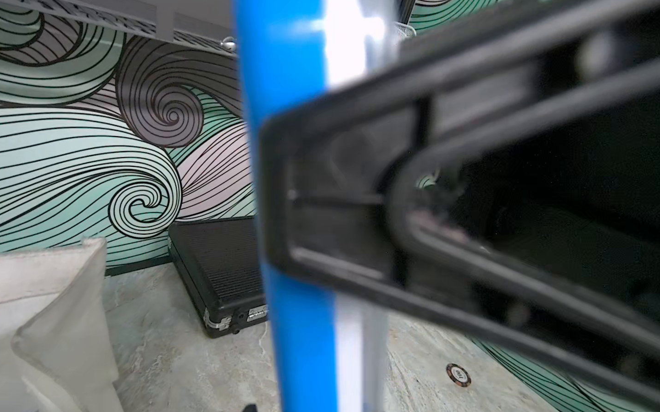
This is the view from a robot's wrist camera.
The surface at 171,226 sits 50cm from the camera.
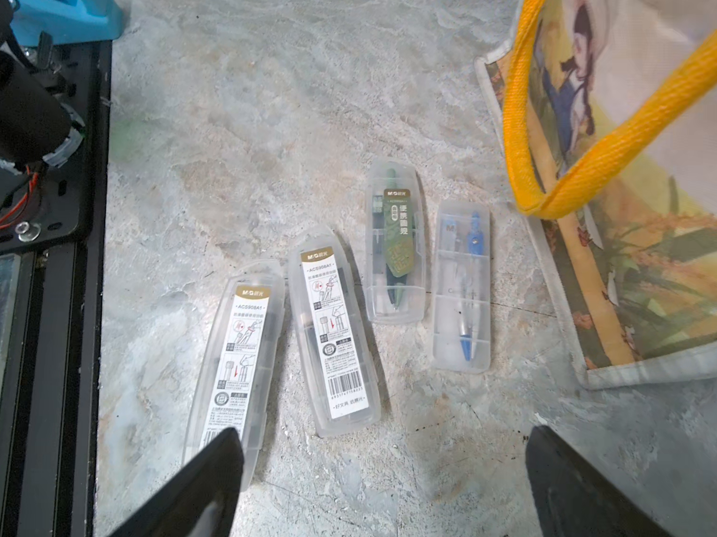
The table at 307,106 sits 33cm from the camera.
